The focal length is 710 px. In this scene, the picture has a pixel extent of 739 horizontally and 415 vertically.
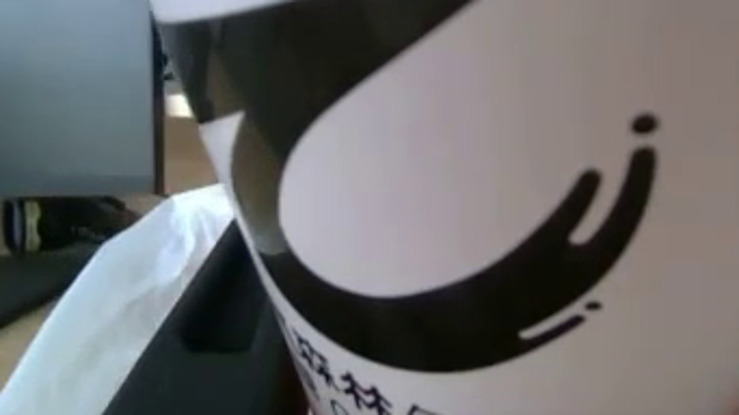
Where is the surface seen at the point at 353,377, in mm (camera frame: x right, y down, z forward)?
(-1, 17, 73)

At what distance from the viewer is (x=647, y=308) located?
2.27 inches

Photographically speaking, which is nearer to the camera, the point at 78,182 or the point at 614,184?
the point at 614,184

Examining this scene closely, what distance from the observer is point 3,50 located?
2.086 feet

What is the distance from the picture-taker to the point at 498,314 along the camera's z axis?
6.0 centimetres

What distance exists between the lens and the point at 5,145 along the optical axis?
62.9 cm

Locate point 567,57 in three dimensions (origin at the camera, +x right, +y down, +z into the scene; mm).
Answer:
(13, -10, 46)

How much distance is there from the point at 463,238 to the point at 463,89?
0.043 ft

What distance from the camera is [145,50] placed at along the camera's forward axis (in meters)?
0.594

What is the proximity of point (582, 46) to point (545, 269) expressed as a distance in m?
0.019

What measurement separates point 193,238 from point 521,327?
38.3 centimetres

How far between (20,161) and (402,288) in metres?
0.634

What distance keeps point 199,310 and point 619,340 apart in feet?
0.170

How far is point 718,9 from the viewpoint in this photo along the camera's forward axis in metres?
0.042

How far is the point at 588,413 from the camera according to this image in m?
0.066

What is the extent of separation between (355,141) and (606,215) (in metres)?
0.020

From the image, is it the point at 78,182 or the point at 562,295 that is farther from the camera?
the point at 78,182

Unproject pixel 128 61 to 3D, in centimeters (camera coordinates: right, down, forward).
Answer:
(-19.5, -12.1, 59.9)

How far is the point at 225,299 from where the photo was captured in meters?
0.093

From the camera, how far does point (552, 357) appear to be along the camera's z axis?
0.062m

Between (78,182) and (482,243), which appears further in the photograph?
(78,182)
